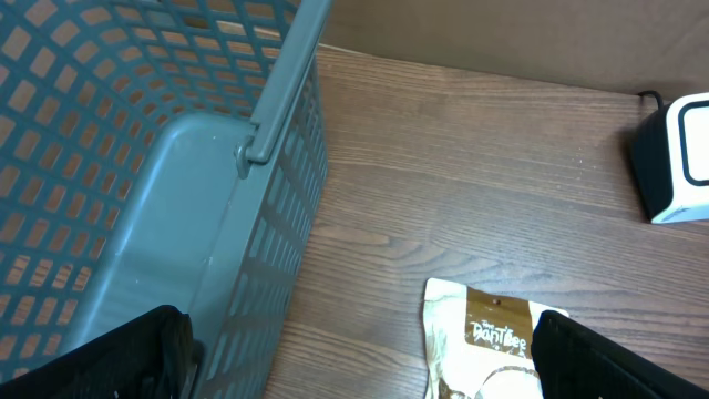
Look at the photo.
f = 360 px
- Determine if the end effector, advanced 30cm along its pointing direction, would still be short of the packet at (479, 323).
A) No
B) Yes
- A
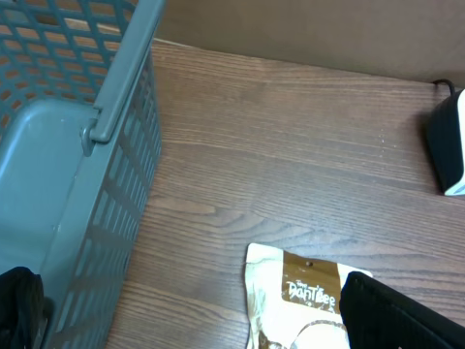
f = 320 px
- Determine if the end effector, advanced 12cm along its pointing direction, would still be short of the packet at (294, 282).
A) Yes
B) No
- A
